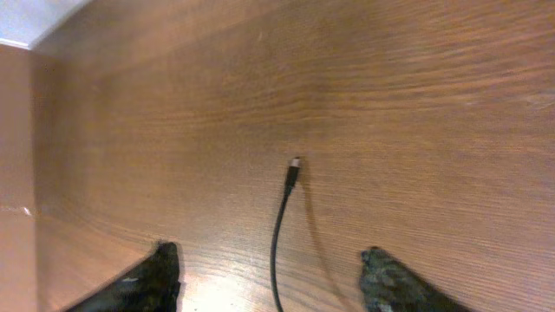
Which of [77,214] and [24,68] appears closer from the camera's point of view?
[77,214]

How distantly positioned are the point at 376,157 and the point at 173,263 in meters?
0.165

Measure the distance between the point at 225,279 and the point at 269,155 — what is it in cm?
14.9

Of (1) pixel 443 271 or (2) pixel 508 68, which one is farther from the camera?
(1) pixel 443 271

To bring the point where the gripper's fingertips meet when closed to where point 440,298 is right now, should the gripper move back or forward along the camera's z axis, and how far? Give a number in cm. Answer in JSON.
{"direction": "back", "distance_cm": 3.4}

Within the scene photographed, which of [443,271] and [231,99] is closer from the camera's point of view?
[443,271]

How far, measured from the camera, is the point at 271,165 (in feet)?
0.879

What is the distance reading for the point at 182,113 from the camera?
0.350 meters

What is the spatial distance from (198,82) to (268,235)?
0.634 ft

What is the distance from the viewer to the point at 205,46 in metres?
0.324

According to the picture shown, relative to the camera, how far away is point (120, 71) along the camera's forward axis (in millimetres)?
446

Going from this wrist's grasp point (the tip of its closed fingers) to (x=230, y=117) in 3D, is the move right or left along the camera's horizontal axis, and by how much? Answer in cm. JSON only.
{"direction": "left", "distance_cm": 4.7}

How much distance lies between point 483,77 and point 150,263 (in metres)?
0.202

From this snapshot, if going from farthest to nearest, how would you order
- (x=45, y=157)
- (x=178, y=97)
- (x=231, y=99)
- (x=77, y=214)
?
(x=45, y=157) > (x=77, y=214) > (x=178, y=97) > (x=231, y=99)

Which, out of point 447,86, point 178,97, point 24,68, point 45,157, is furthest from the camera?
point 24,68

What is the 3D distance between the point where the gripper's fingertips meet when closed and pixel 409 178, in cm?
13.9

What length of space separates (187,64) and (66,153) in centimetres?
43.7

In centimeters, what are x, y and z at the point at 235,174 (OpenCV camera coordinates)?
(-4.1, 2.1, 29.6)

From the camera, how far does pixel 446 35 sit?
0.182 meters

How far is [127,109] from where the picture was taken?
43.5 cm

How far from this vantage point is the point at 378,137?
20.8cm

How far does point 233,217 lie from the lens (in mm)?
297

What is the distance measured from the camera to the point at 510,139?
0.163m

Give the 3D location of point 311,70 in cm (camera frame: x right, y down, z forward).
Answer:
(3.2, -7.2, 24.1)

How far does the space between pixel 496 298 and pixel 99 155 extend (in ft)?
1.834

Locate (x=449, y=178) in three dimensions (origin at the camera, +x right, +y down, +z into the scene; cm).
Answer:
(11.3, 1.5, 18.1)

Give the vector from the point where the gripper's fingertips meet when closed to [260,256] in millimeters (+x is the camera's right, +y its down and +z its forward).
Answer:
(-14, 65, 182)
